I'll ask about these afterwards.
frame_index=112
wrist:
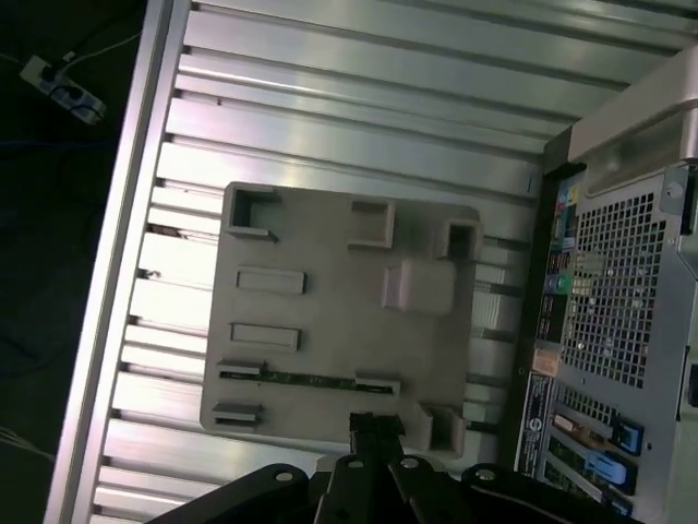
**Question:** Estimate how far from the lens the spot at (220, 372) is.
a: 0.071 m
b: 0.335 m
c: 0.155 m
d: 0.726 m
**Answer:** b

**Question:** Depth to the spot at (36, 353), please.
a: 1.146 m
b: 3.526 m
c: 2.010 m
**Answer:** a

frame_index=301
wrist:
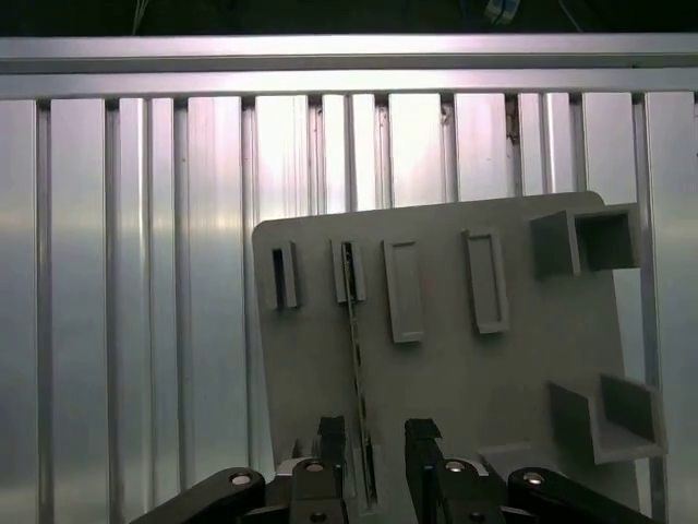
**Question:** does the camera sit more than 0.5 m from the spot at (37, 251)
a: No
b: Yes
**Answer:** a

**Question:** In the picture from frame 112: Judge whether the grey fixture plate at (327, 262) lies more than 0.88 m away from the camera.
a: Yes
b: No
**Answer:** b

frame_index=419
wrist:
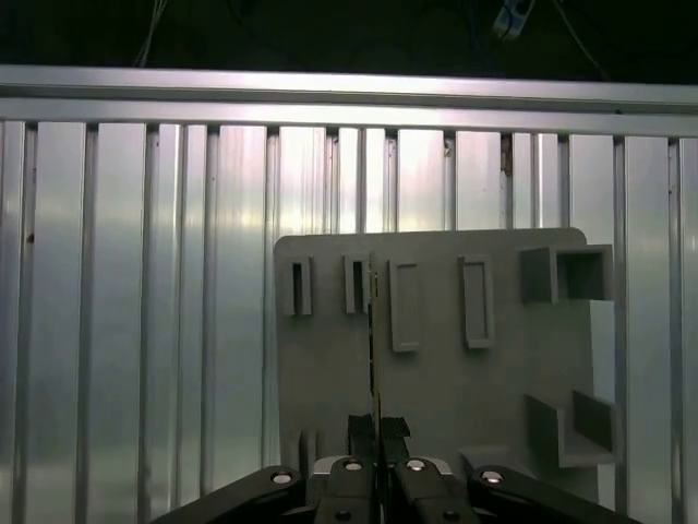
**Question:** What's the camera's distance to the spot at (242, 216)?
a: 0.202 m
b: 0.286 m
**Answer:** b

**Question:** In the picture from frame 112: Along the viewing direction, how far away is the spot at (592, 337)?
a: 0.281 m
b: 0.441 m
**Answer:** a

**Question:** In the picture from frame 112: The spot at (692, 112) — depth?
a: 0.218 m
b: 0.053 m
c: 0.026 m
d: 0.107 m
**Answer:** a

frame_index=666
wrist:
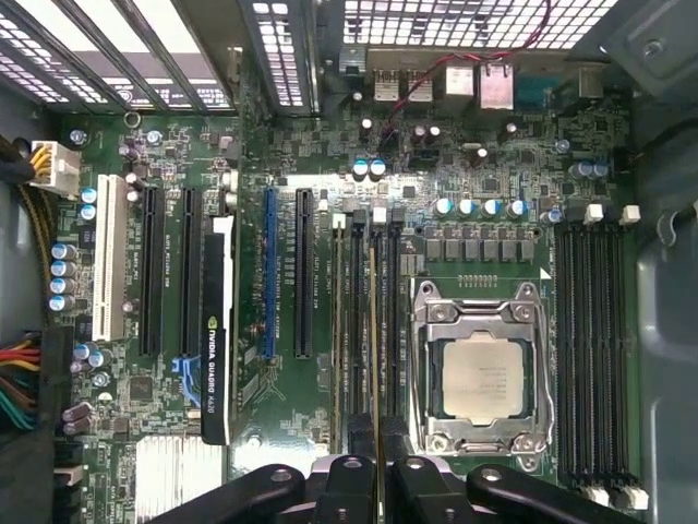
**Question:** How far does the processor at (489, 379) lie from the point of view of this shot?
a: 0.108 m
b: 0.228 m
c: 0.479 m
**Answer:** b

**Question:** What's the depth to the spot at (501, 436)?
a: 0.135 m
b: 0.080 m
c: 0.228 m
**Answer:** c

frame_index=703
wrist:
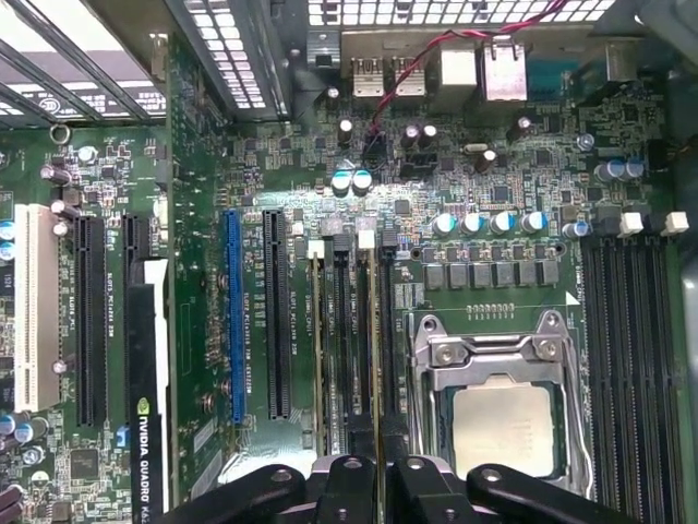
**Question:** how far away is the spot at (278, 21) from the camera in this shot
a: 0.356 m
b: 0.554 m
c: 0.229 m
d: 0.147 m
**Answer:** d

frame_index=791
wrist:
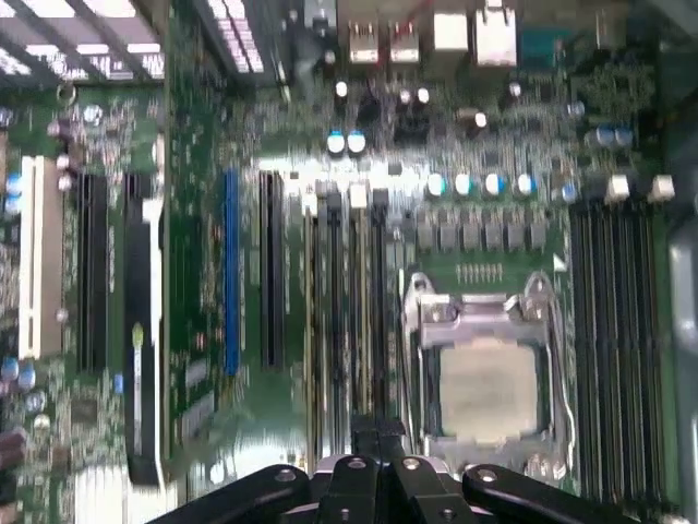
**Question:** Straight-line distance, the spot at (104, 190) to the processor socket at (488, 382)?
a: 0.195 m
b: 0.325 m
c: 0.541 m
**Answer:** a

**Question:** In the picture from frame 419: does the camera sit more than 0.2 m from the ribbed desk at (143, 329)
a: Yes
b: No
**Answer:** a

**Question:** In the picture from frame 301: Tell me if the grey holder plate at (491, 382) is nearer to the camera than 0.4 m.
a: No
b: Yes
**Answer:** b

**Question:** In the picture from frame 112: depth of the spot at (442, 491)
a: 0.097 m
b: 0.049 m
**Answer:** a

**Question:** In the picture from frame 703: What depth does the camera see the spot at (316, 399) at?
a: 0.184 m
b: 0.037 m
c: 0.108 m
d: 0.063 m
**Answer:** a

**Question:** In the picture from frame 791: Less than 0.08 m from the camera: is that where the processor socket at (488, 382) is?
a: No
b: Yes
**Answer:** a

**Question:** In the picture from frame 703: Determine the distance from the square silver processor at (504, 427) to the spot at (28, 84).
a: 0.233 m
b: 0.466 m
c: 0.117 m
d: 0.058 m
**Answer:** a

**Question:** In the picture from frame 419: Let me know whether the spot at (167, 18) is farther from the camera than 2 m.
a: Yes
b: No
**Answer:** b

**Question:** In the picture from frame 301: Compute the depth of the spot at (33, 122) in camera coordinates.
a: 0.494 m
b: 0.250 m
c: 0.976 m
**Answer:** b

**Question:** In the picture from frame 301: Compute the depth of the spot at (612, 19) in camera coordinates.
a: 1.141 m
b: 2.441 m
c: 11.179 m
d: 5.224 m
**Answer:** a

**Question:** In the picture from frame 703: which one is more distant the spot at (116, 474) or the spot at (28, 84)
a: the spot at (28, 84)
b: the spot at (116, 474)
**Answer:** b

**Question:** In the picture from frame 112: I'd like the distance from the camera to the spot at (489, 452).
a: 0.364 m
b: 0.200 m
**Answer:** a

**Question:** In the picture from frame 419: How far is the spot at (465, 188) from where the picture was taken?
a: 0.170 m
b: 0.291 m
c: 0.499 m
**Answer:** b

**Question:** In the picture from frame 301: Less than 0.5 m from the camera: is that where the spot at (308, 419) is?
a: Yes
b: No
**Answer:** a

